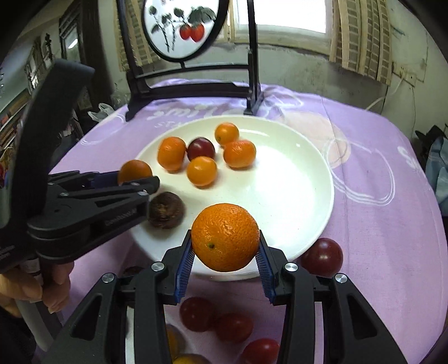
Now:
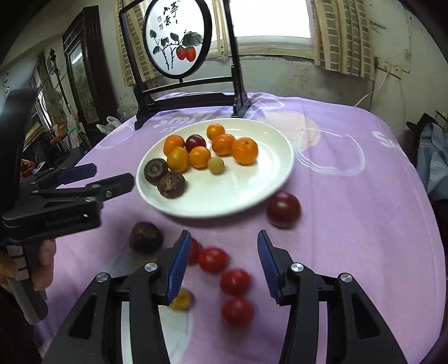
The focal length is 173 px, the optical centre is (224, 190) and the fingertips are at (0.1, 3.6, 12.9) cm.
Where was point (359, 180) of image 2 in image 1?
[391, 211]
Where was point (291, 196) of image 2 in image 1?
[333, 244]
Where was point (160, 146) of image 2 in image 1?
[155, 150]
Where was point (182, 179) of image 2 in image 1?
[179, 202]
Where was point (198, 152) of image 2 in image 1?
[199, 166]
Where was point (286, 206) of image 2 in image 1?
[328, 258]
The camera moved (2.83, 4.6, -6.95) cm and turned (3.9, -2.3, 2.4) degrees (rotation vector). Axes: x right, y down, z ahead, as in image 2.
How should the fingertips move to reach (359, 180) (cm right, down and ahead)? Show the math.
In image 1: (391, 211)
Lens distortion: too large to triangulate
Estimated depth ≈ 21.4 cm
Right of the camera ≈ 21.4 cm
Down from the camera ≈ -1.6 cm
Offset = (right, down, depth) - fingertips = (21.4, -1.6, 21.4) - (0.1, 3.6, 12.9) = (21.3, -5.2, 8.5) cm
Between the fingers? no
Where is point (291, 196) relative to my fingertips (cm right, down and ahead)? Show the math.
In image 1: (333, 244)
Lens distortion: too large to triangulate
Estimated depth ≈ 18.5 cm
Right of the camera ≈ 7.6 cm
Down from the camera ≈ 0.7 cm
Offset = (right, down, depth) - fingertips = (7.6, 0.7, 18.5) - (0.1, 3.6, 12.9) = (7.5, -2.9, 5.6) cm
Between the fingers? no
